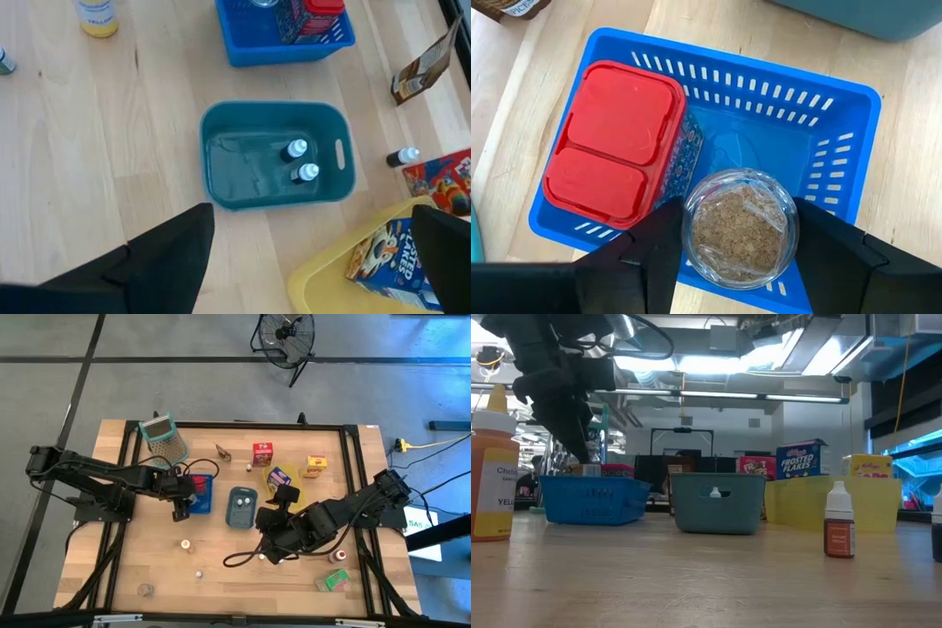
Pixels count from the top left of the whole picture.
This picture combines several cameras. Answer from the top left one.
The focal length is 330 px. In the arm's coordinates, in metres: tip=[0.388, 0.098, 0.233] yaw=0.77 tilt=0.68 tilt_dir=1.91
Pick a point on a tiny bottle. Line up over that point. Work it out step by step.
Tiny bottle: pixel (403, 158)
Where the gripper would land: (219, 238)
Gap right in the image ≈ 0.217 m
Gap up in the image ≈ 0.097 m
Image right, in the arm's axes = (cos(yaw), sin(yaw)) = (cos(0.77), sin(0.77)) = (0.718, 0.696)
Image up, in the arm's axes = (-sin(yaw), cos(yaw)) = (-0.696, 0.718)
Move = gap right × image right + gap up × image up = 0.217 × (0.718, 0.696) + 0.097 × (-0.696, 0.718) = (0.088, 0.221) m
Target = tip + move = (0.388, 0.098) + (0.088, 0.221) = (0.476, 0.319) m
Length of the move = √(0.088² + 0.221²) = 0.238 m
Lined up to begin with (within 0.02 m)? 0.238 ≥ 0.02, so no
